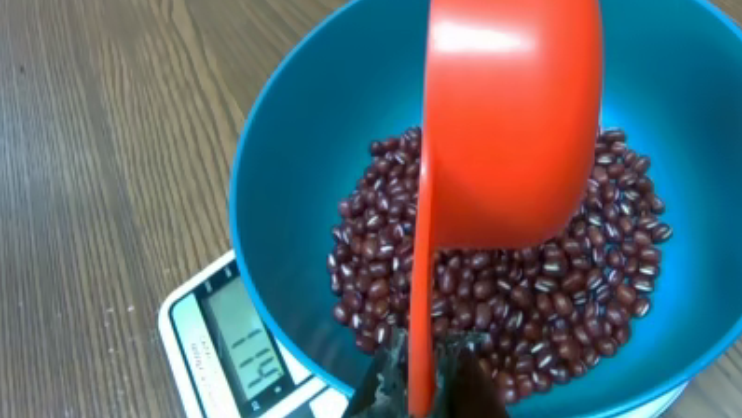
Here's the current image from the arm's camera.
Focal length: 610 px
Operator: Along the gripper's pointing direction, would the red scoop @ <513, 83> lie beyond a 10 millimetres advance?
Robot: yep
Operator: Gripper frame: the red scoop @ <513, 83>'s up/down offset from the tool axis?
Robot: Moving 41 millimetres up aligns it.
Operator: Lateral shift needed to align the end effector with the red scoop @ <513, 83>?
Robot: It comes to 12 millimetres right.
